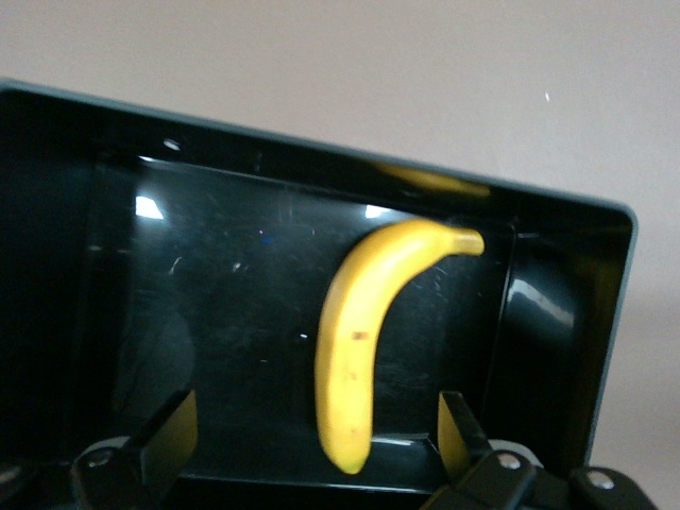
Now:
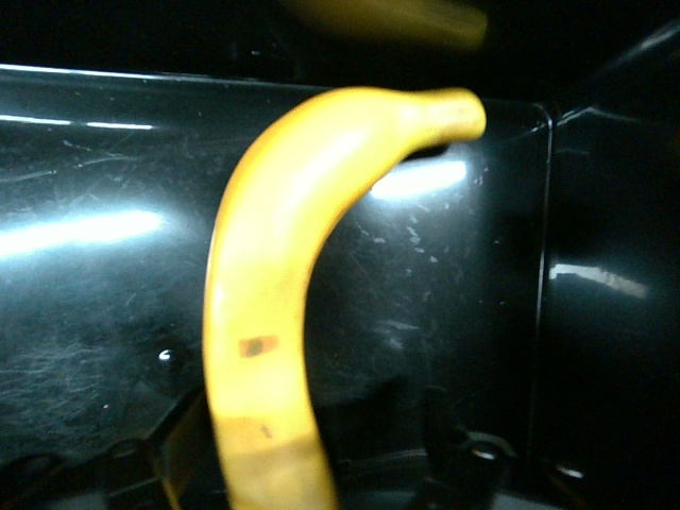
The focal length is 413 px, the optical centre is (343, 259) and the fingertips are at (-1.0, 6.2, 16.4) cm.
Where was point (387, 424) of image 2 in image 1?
[409, 385]
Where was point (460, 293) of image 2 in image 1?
[457, 319]
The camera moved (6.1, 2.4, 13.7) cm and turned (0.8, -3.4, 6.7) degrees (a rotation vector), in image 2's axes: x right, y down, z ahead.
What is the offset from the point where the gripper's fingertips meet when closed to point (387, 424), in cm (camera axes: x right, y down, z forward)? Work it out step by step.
In image 1: (409, 385)
Lens distortion: small
With the camera's turn undone = (409, 385) rotated by (-0.8, 3.4, -6.7) degrees = (450, 383)
Shift in x = 450 - 387 = 63 px
Pixels from centre = 450 - 343 = 107 px
Depth = (focal length * move right - pixels from centre * move ahead) / shift = (413 * 6.1 - 107 * 13.7) / 63 = (2519.3 - 1465.9) / 63 = 1053.4 / 63 = 16.7 cm
Right of the camera = (x - centre x) * depth / focal length = (387 - 343) * 16.7 / 413 = 1.8 cm
Down from the camera = (y - centre y) * depth / focal length = (424 - 259) * 16.7 / 413 = 6.7 cm
Offset = (right, down, depth) - fingertips = (1.8, 6.7, 16.7) - (-1.0, 6.2, 16.4) = (2.8, 0.5, 0.3) cm
Would closing now pinch that exact spot? maybe
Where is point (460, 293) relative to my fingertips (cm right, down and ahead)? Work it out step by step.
In image 1: (457, 319)
Lens distortion: small
With the camera's turn undone = (457, 319) rotated by (-0.8, 3.4, -6.7) degrees = (491, 311)
Shift in x = 491 - 460 = 31 px
Pixels from centre = 491 - 343 = 148 px
Depth = (focal length * move right - pixels from centre * move ahead) / shift = (413 * 6.1 - 148 * 13.7) / 31 = (2519.3 - 2027.6) / 31 = 491.7 / 31 = 15.9 cm
Right of the camera = (x - centre x) * depth / focal length = (460 - 343) * 15.9 / 413 = 4.5 cm
Down from the camera = (y - centre y) * depth / focal length = (293 - 259) * 15.9 / 413 = 1.3 cm
Offset = (right, down, depth) - fingertips = (4.5, 1.3, 15.9) - (-1.0, 6.2, 16.4) = (5.5, -4.9, -0.5) cm
Would closing now pinch that exact spot? no
